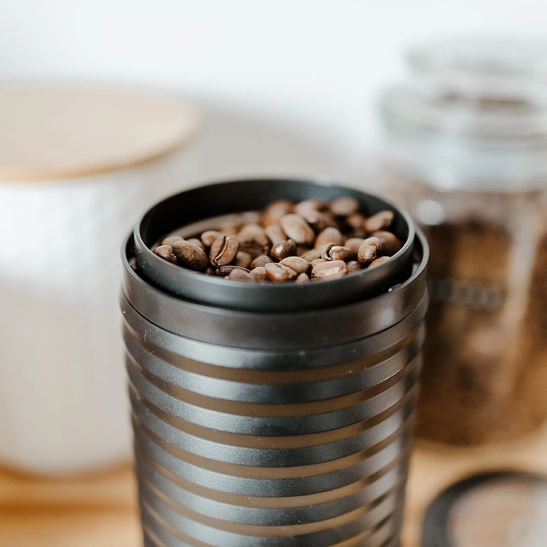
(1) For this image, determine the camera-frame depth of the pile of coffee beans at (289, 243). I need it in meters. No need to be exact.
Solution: 0.25
